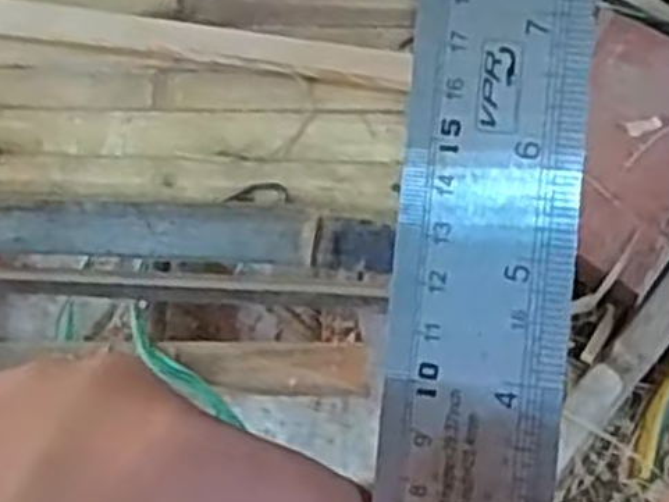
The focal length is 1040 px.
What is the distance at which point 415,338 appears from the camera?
0.213 m

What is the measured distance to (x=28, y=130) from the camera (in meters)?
0.421

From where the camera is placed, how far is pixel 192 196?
0.411m

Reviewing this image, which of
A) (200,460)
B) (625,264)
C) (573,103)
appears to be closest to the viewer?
(200,460)

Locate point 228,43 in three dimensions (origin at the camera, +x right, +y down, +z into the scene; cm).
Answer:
(-4.2, -8.3, 41.2)

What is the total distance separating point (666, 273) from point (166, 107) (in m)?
0.437

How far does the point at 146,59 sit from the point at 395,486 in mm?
263

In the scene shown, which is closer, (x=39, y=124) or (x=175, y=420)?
(x=175, y=420)

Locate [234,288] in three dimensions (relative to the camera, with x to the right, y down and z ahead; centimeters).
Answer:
(-4.0, 1.5, 41.0)

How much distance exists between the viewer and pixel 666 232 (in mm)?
704

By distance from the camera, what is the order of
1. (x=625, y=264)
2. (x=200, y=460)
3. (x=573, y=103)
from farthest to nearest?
(x=625, y=264) > (x=573, y=103) > (x=200, y=460)

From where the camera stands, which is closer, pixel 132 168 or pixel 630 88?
pixel 132 168

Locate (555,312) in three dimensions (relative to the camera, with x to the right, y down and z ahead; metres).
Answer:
(0.044, 0.012, 0.209)

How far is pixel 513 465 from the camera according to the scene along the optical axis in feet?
0.690

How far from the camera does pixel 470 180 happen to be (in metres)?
0.211

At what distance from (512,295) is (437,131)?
37 millimetres

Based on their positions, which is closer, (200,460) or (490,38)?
(200,460)

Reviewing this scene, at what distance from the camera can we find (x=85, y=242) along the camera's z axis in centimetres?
40.1

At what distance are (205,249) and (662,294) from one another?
428 millimetres

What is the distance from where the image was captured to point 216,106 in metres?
0.421

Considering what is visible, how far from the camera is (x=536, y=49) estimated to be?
209 mm

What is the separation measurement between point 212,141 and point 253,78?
3.1 centimetres
